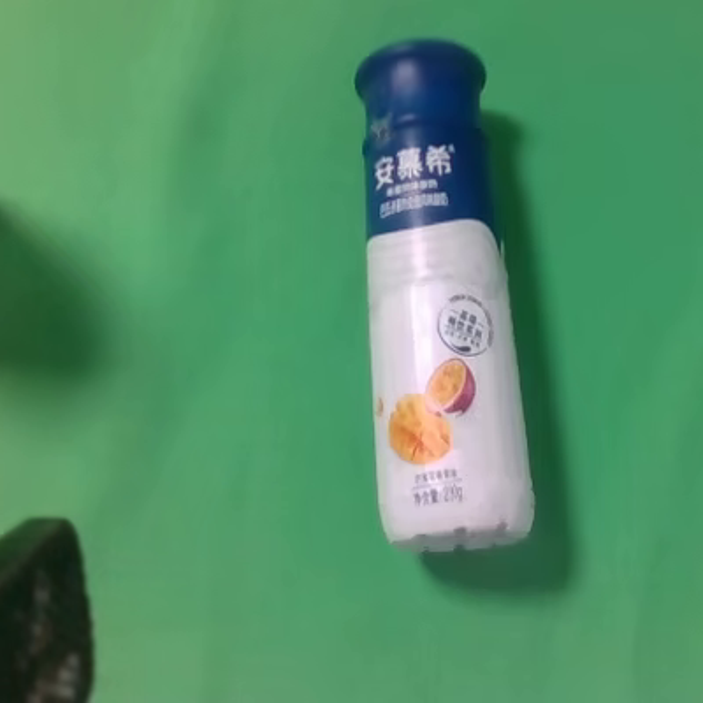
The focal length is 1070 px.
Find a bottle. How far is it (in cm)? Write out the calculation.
Position in the image: (450, 447)
Edges: (404, 44), (461, 547)
Span in the image = sqrt((461 - 404)^2 + (547 - 44)^2) = 506 px
True span: about 17.1 cm
Distance = focal length * true span / span in the image = 1070 * 17.1 / 506 = 36.2 cm
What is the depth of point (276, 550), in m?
0.362
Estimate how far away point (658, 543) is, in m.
0.368
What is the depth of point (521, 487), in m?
0.338
